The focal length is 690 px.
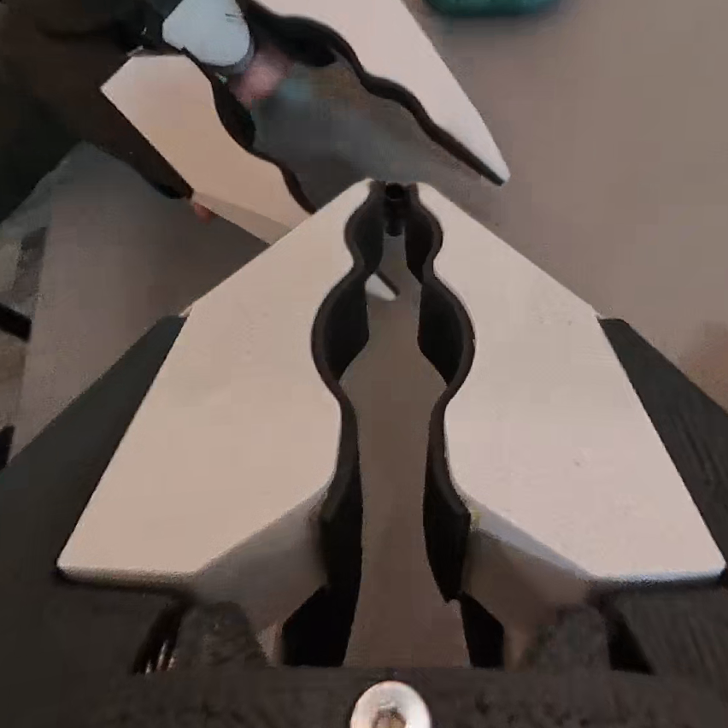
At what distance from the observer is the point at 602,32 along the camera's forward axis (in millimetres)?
215

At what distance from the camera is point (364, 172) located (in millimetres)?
238

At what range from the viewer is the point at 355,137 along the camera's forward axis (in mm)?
247

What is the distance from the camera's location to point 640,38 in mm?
208

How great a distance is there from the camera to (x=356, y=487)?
85mm

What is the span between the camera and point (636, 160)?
0.628ft

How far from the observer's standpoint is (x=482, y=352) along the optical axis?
0.090 meters

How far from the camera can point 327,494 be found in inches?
2.97

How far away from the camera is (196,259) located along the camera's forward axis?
25.5cm
